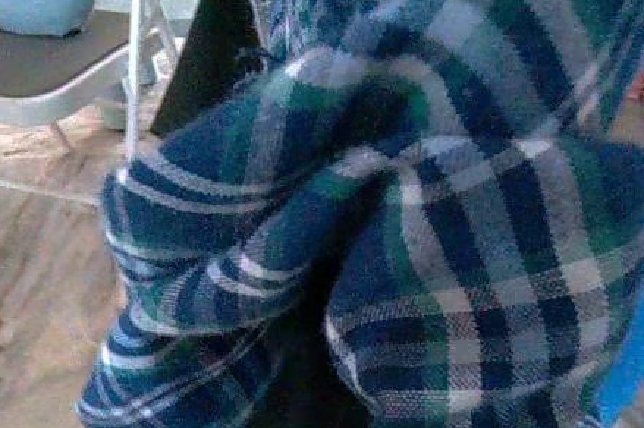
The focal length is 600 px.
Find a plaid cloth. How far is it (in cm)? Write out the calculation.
Location: (423, 145)
Edge pixels: (180, 131), (623, 331)
Apparent size = √((623 - 180)² + (331 - 131)²) = 486 px
Actual size ≈ 4.7 cm
Depth = focal length × actual size / apparent size = 600 × 4.7 / 486 = 5.8 cm
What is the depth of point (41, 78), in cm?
86.8
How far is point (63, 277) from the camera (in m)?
1.142
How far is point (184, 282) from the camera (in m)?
0.060
